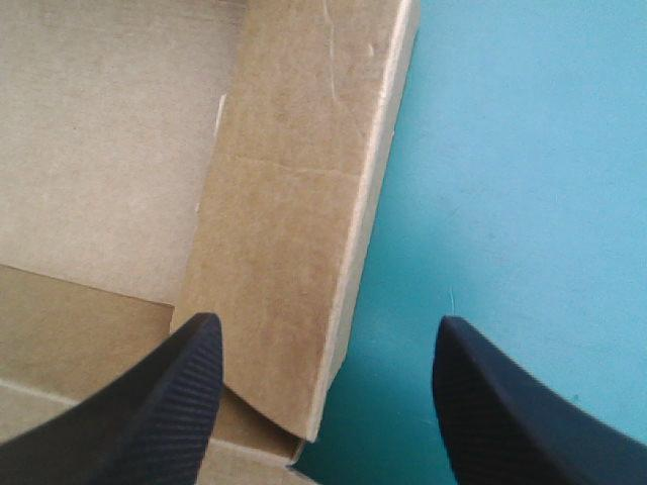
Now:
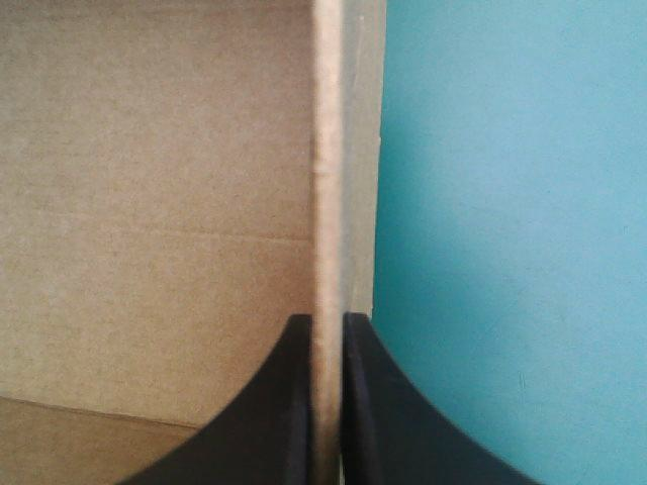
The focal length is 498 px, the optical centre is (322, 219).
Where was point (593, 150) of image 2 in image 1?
[518, 74]
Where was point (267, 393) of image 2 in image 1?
on the gripper
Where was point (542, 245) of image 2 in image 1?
[467, 167]
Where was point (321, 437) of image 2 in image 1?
moved
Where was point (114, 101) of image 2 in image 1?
out of view
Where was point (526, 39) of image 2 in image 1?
out of view
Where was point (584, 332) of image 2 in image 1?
[504, 250]
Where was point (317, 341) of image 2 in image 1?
moved
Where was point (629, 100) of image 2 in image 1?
[552, 25]
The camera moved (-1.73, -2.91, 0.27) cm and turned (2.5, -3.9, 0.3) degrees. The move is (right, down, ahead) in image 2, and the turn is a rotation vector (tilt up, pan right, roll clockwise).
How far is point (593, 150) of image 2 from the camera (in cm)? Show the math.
In image 1: (518, 74)
Lens distortion: small
Corrected for the turn = (518, 74) rotated by (-2.5, 3.9, -0.3) degrees = (555, 92)
Shift in y = 92 - 150 = -58 px
Pixels from centre = 92 - 219 = -127 px
Depth = (focal length * move down - pixels from centre * move ahead) / shift = (498 * (-2.91) - (-127) * 0.27) / (-58) = (-1449.18 - (-34.29)) / (-58) = -1414.89 / (-58) = 24.4 cm
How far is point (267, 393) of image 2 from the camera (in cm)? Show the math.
In image 1: it moves with the camera, so can't triangulate
Depth by eye ~ 8.3 cm
